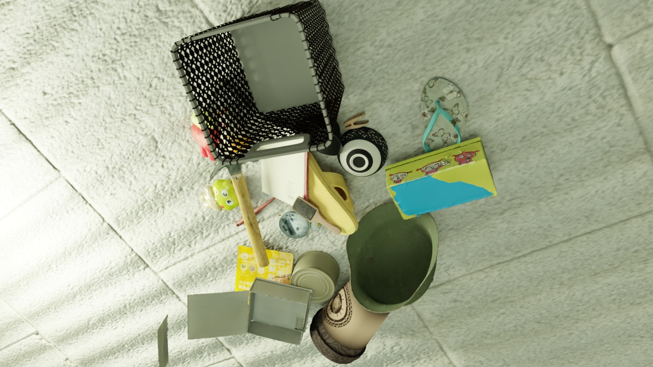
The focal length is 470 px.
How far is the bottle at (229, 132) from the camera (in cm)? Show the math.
Opposite edges: (230, 110), (230, 159)
Real span across the view ≈ 11.7 cm
Apparent span = 159 − 110 = 49 px
Distance from the camera = focal length × real span / apparent span = 470 × 11.7 / 49 = 112.2 cm
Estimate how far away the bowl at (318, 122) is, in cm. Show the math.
Opposite edges: (320, 115), (320, 153)
Real span across the view ≈ 8.7 cm
Apparent span = 153 − 115 = 38 px
Distance from the camera = focal length × real span / apparent span = 470 × 8.7 / 38 = 107.6 cm
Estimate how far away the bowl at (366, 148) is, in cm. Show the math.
Opposite edges: (337, 155), (387, 155)
Real span across the view ≈ 11.5 cm
Apparent span = 387 − 337 = 50 px
Distance from the camera = focal length × real span / apparent span = 470 × 11.5 / 50 = 108.1 cm
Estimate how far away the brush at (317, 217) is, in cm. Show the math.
Opposite edges: (294, 201), (340, 233)
Real span across the view ≈ 13.5 cm
Apparent span = √((340 − 294)² + (233 − 201)²) = 56 px
Distance from the camera = focal length × real span / apparent span = 470 × 13.5 / 56 = 113.3 cm
